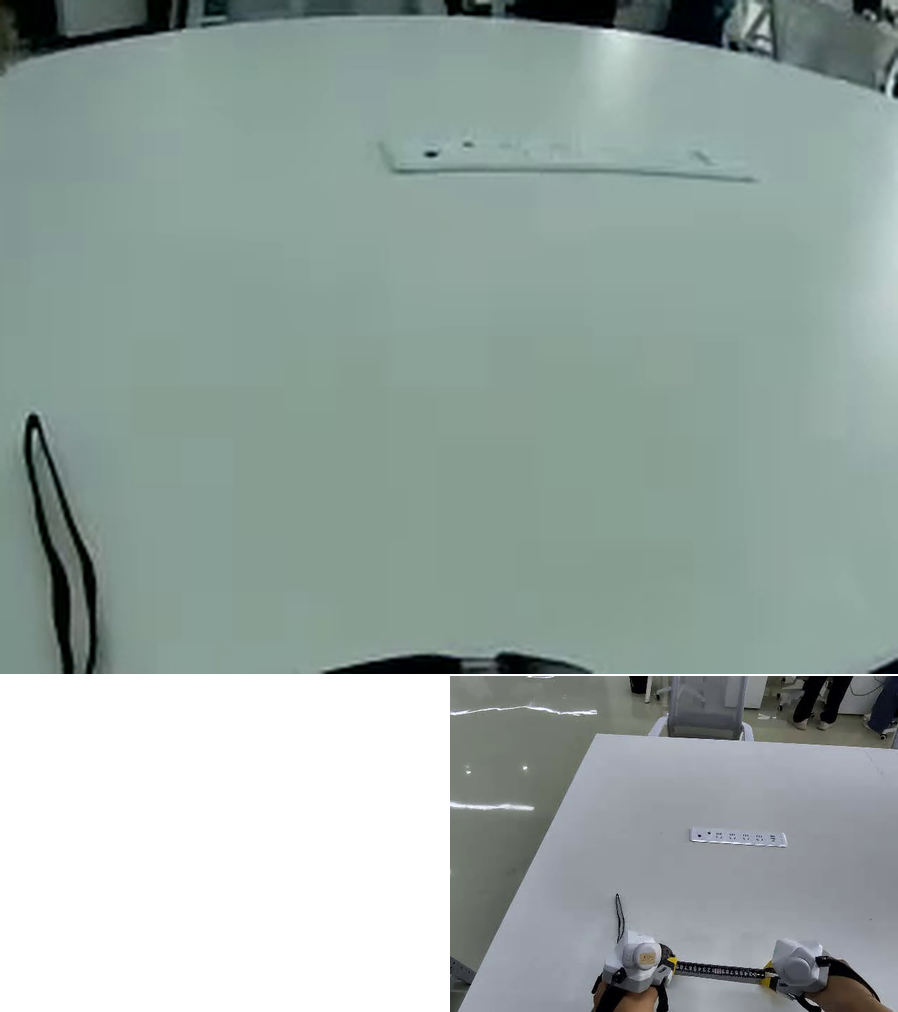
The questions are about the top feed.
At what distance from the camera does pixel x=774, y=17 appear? It's roughly 48.5 in from the lens.
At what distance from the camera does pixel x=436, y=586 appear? It's roughly 7.6 in from the lens.
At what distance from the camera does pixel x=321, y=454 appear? It's roughly 9.1 in from the lens.
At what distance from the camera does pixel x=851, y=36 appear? It's roughly 53.7 in from the lens.
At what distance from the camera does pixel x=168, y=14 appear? It's roughly 166.4 in from the lens.
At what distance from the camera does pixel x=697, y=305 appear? It's roughly 13.2 in from the lens.
